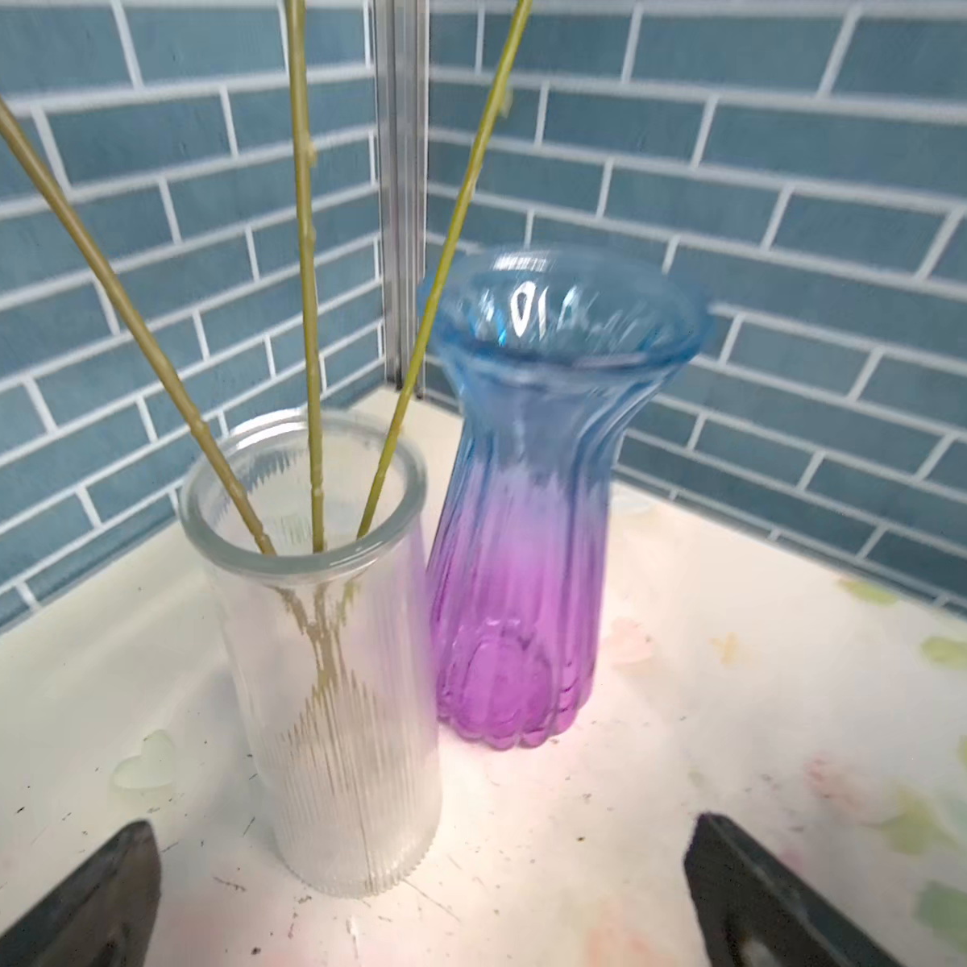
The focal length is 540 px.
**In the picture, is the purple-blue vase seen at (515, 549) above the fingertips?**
yes

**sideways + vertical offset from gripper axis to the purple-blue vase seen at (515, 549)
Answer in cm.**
right by 4.0 cm; down by 3.2 cm

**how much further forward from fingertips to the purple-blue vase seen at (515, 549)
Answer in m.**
0.145 m

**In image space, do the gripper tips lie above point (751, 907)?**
yes

